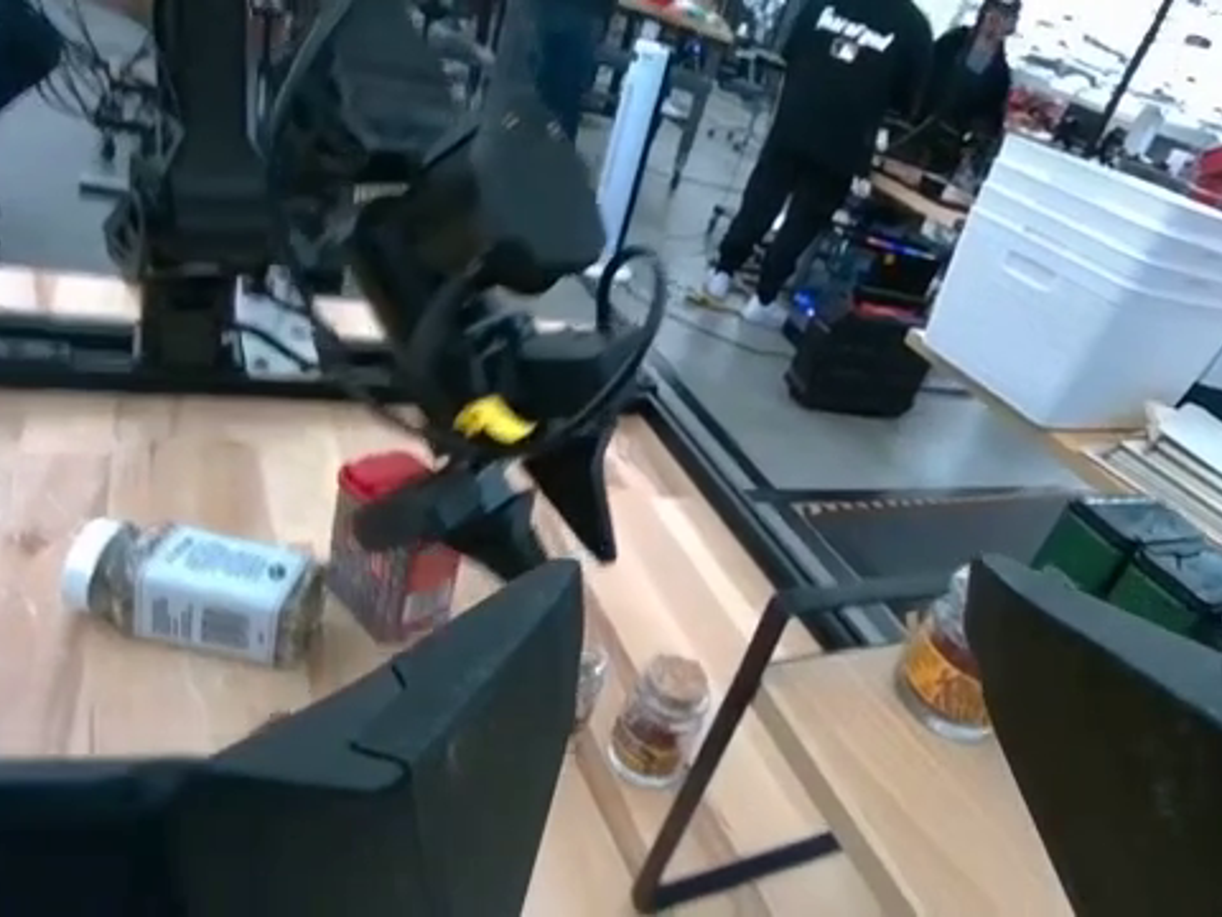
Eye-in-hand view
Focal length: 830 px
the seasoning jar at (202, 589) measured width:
5.5 cm.
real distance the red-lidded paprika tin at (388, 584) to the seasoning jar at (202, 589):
8.3 cm.
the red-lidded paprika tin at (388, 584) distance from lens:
42.6 cm.
